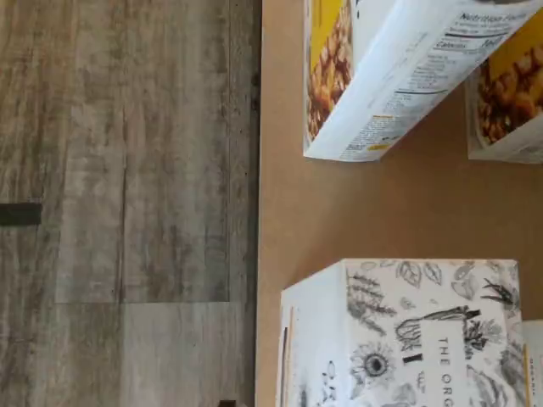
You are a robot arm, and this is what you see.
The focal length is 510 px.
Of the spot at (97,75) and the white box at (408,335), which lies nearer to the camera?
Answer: white box at (408,335)
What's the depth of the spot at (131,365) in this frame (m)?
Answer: 0.399
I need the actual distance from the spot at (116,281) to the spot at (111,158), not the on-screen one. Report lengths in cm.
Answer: 10.4
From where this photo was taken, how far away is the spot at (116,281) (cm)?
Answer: 41.1
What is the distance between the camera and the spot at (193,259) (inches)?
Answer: 16.7
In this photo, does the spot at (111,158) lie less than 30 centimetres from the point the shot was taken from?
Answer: No
